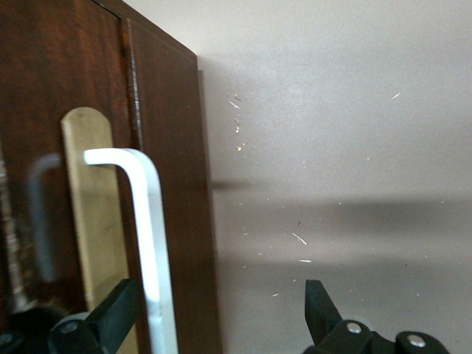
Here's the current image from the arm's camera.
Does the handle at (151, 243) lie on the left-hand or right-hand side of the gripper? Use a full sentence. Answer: Aligning the TCP with the handle at (151, 243) requires a shift to the left.
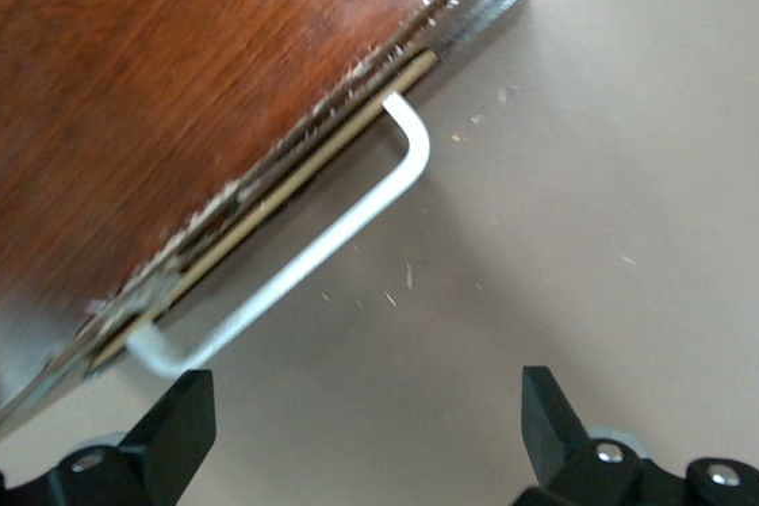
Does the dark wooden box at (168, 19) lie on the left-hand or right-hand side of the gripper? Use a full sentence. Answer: Aligning the TCP with the dark wooden box at (168, 19) requires a shift to the left.
